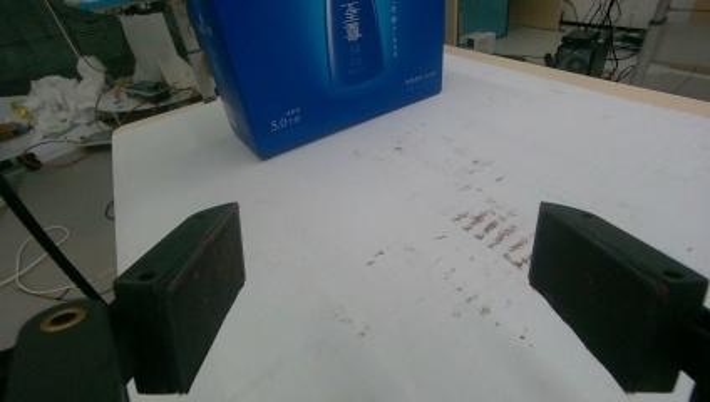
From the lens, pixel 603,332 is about 7.7 cm away.
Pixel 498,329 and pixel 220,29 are 33.3 cm apart.
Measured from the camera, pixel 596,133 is 37.7 cm away.
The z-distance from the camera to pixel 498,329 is 21.5 cm.
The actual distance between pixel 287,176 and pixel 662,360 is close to 34.4 cm.
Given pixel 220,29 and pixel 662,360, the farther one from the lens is pixel 220,29.
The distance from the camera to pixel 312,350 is 22.0 cm.
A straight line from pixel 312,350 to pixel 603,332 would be 17.5 cm long.
